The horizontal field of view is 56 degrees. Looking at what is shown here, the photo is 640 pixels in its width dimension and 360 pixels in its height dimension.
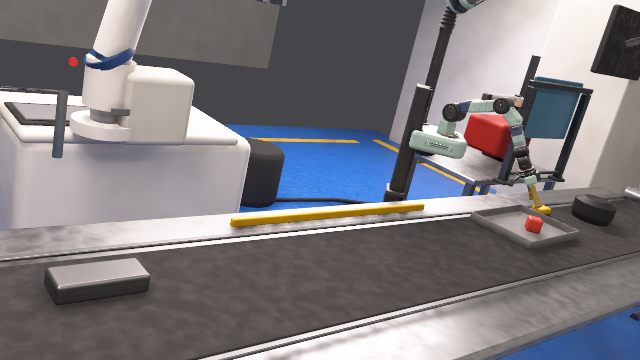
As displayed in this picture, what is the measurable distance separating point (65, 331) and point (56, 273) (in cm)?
16.4

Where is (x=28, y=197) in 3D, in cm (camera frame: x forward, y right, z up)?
(243.1, -118.3, -7.1)

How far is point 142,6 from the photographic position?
2268 millimetres

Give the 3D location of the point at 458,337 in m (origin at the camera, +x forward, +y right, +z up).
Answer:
(1.615, 0.374, -0.425)

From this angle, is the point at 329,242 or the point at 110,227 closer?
the point at 110,227

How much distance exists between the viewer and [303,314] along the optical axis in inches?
60.09

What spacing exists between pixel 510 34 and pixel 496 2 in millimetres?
411

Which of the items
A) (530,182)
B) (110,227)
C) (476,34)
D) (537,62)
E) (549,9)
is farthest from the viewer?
(476,34)

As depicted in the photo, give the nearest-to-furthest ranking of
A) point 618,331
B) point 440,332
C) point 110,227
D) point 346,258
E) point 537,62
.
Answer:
point 440,332
point 110,227
point 346,258
point 618,331
point 537,62

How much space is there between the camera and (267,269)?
1715 millimetres

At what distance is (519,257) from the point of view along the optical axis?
2.260 meters

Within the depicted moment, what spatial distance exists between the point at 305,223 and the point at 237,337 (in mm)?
810

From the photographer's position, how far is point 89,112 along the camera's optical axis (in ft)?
8.188

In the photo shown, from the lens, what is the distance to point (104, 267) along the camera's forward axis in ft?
4.692

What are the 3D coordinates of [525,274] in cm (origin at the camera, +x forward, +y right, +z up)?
(211.3, 72.5, -33.4)

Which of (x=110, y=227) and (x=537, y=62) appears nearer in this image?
(x=110, y=227)

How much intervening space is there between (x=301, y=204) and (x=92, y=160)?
2.403 metres

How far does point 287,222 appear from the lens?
2.094 metres

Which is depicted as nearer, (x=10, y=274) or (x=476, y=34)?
(x=10, y=274)

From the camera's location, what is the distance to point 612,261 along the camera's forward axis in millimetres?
2427

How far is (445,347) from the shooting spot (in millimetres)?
1551

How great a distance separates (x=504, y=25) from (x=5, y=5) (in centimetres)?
659.1

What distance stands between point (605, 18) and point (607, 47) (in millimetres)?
728
